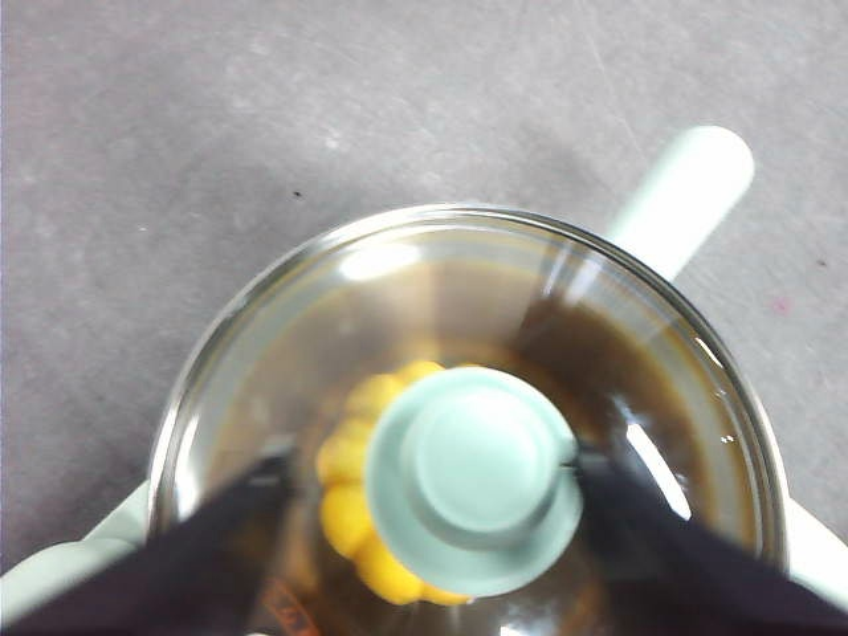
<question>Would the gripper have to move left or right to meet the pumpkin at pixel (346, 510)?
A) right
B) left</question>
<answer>B)</answer>
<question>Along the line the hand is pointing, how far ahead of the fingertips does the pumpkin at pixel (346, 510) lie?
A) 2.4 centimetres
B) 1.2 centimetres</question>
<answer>A)</answer>
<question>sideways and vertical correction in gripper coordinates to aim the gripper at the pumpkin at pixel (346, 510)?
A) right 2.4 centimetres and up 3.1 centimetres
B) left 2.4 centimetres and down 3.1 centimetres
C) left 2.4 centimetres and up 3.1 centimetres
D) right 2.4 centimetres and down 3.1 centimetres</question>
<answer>B)</answer>
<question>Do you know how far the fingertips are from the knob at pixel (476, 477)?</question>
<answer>1.1 centimetres</answer>
